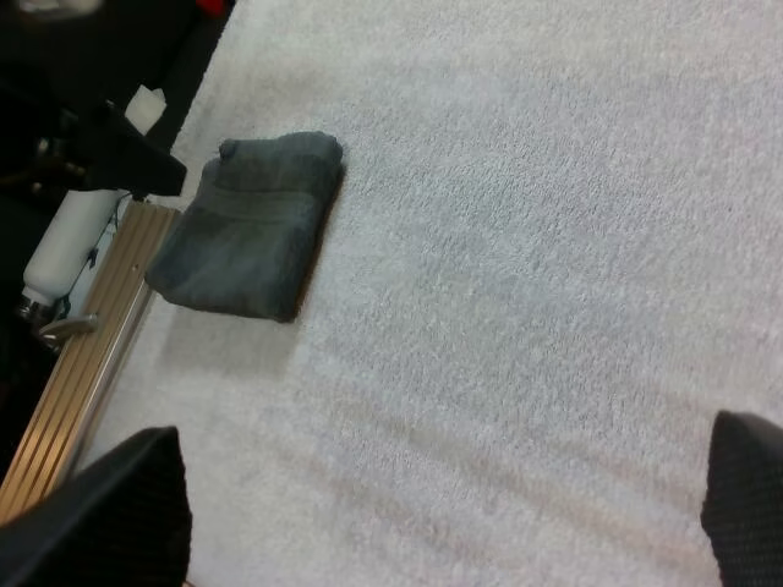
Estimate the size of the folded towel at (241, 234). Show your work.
Actual size ~ 14.8 cm
Opposite edges: (215, 312), (274, 138)
Size in the image = sqrt((274 - 215)**2 + (312 - 138)**2) = 184 px
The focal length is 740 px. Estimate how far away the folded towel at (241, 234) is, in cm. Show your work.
Distance = focal length * actual size / size in the image = 740 * 14.8 / 184 = 59.5 cm
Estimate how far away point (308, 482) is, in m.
0.493
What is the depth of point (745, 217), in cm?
39.0
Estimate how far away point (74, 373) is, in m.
0.654
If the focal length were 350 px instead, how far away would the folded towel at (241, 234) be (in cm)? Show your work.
Distance = focal length * actual size / size in the image = 350 * 14.8 / 184 = 28.2 cm
